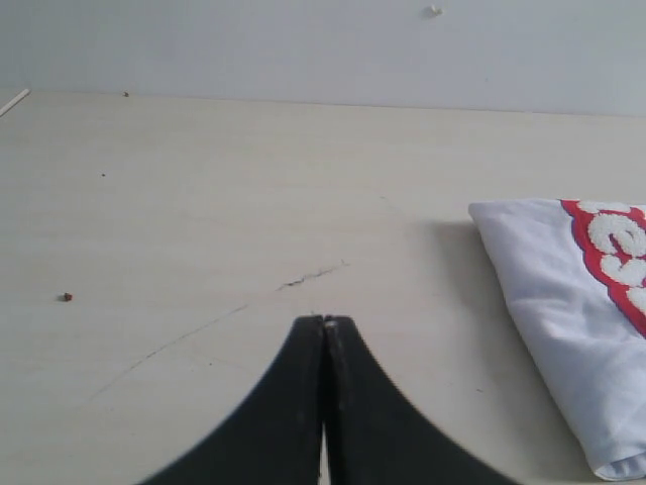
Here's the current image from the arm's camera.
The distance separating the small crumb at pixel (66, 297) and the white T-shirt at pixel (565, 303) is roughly 34.8 centimeters.
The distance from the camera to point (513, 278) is 36.9 centimeters.
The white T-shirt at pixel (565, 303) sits 33.8 centimeters from the camera.
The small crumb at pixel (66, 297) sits 35.9 centimeters from the camera.
